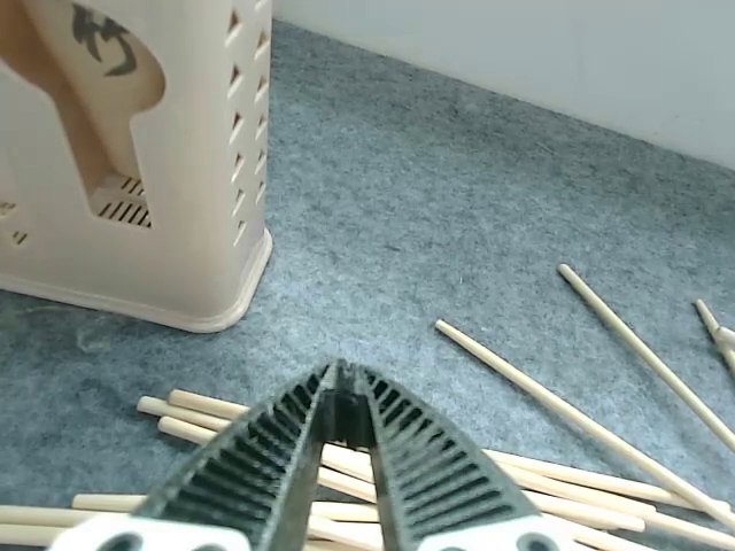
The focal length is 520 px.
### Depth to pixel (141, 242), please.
191 millimeters.

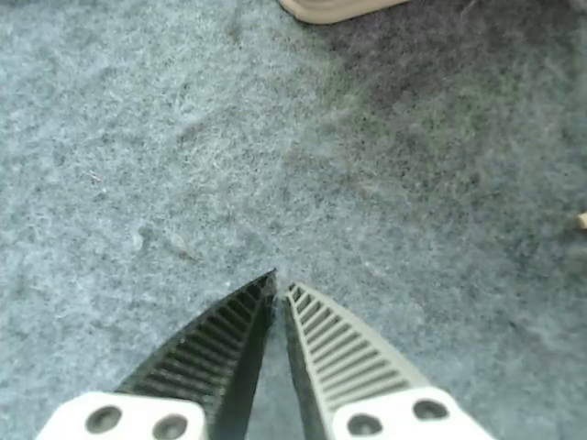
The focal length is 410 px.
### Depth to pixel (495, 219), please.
130 millimeters.

